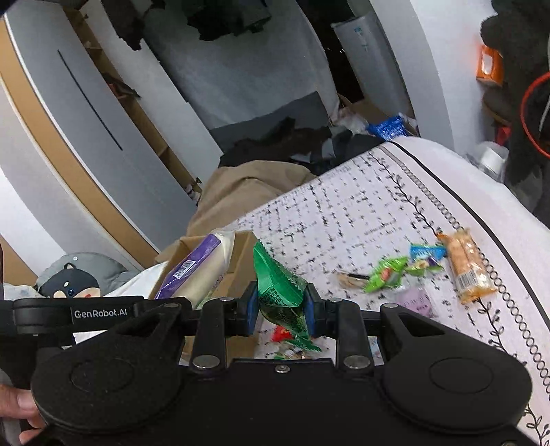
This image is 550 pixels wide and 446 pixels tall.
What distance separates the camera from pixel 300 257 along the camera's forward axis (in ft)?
1.385

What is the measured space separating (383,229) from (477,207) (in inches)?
5.96

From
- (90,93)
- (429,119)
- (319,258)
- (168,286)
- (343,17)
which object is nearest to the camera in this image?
(168,286)

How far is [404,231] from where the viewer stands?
0.342 m

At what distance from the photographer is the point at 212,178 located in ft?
3.835

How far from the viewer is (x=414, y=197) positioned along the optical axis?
1.228ft

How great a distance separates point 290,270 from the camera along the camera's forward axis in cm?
41.6

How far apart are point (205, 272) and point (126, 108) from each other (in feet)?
5.965

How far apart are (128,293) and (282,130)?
4.784 feet

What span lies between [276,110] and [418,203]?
67.78 inches

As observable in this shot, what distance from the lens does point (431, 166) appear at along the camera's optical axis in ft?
1.286

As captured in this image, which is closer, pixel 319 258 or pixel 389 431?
pixel 389 431

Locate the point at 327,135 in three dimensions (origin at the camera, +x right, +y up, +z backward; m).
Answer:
(0.267, 0.536, -1.460)

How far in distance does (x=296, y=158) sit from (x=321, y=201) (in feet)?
3.433

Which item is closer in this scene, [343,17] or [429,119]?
[429,119]

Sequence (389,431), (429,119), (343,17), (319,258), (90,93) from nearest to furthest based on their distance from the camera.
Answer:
(389,431) → (319,258) → (429,119) → (90,93) → (343,17)

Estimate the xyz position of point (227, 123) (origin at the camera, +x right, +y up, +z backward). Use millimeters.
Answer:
(-431, 787, -1852)

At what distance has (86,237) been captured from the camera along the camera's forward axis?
88.2 cm

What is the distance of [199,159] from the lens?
185.6cm

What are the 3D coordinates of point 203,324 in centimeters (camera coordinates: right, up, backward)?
(-2.5, -3.2, -7.4)

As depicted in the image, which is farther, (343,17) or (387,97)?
(343,17)

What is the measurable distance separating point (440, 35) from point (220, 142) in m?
1.635

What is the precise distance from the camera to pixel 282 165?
1.009 metres
